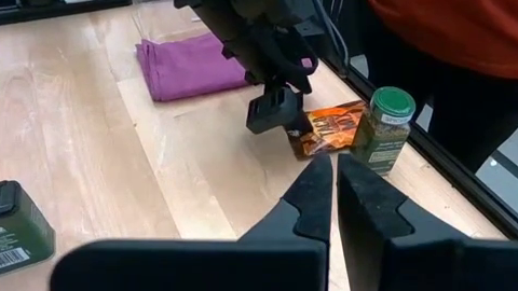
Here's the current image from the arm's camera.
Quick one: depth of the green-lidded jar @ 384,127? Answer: about 14.1 inches
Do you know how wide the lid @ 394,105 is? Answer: about 1.7 inches
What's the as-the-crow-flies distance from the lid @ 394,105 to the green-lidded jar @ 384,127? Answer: about 1.0 inches
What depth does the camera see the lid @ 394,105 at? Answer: about 13.9 inches
